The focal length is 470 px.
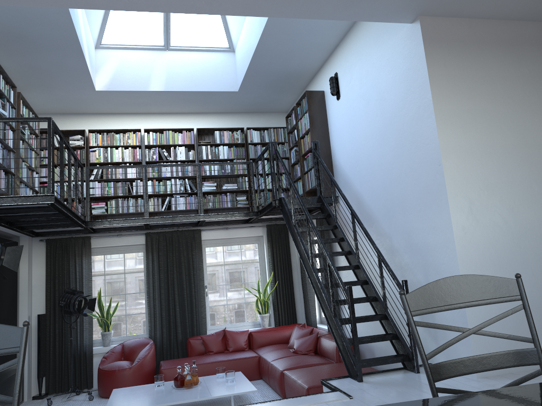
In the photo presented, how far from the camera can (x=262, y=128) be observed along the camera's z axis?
859 centimetres

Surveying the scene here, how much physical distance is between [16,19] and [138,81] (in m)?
2.36

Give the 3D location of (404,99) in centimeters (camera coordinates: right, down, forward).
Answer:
(137, -88, 483)

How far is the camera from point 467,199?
13.9ft

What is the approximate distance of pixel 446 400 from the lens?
106cm

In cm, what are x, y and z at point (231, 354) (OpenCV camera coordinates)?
(-59, 257, 706)

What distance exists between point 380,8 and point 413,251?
2399 millimetres

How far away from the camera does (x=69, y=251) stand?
7569 millimetres

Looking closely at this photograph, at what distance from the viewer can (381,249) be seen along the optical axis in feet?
17.9

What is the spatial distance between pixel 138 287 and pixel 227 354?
6.50ft

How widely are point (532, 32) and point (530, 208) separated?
184cm

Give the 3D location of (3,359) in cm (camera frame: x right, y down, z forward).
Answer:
(-360, 236, 632)

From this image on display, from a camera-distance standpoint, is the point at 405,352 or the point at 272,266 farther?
the point at 272,266

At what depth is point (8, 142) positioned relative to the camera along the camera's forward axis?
18.4 ft

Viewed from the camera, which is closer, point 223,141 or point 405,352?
point 405,352

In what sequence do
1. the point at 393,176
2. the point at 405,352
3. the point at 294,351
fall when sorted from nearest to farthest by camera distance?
the point at 405,352, the point at 393,176, the point at 294,351

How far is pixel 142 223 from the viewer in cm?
709

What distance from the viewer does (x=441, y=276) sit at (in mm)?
4324

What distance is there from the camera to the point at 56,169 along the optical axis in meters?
7.62

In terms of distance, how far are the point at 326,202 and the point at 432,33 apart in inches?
105

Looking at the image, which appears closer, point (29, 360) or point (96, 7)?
point (96, 7)

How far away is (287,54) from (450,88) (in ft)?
9.11

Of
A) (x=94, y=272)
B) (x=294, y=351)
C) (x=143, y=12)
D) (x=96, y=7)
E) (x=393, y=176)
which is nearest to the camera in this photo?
(x=96, y=7)
